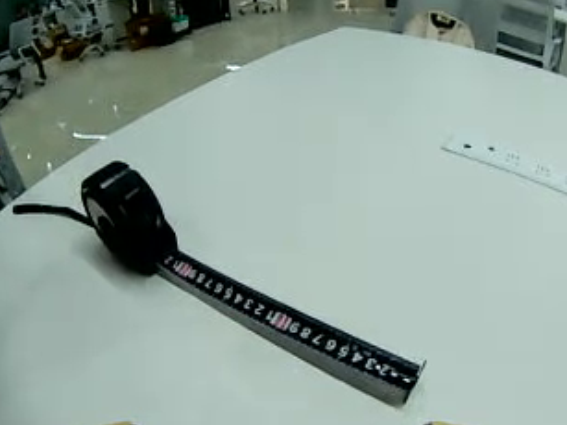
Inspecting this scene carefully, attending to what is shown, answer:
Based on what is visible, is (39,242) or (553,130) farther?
(553,130)

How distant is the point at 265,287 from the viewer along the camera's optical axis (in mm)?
307

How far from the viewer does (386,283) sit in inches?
11.82

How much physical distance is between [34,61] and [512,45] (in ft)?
16.80

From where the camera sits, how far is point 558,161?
1.438 ft

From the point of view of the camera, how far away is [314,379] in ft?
0.79

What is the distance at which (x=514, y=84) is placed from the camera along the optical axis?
2.201ft

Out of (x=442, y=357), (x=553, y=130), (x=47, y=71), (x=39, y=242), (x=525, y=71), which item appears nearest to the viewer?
(x=442, y=357)

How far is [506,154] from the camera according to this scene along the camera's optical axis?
45.2 cm

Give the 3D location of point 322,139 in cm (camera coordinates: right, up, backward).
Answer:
(4.9, 9.3, -49.1)

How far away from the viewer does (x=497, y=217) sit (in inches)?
14.00

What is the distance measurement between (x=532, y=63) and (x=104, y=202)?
313.9 cm

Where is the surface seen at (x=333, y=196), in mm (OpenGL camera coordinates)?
(50, 16, -394)

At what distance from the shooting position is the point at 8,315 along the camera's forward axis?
0.29 meters

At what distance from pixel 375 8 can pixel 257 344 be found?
5.90 meters

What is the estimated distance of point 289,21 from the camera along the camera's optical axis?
476.6 cm

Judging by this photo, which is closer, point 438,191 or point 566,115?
point 438,191

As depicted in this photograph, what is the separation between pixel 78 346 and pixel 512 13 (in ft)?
10.33

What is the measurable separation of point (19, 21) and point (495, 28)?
4.86 metres

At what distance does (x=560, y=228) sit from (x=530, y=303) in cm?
12.4

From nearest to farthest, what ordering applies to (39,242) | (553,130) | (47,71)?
1. (39,242)
2. (553,130)
3. (47,71)

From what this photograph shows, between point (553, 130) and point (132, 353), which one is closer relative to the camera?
point (132, 353)

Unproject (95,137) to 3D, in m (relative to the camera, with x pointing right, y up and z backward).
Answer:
(-1.349, 0.559, -2.558)
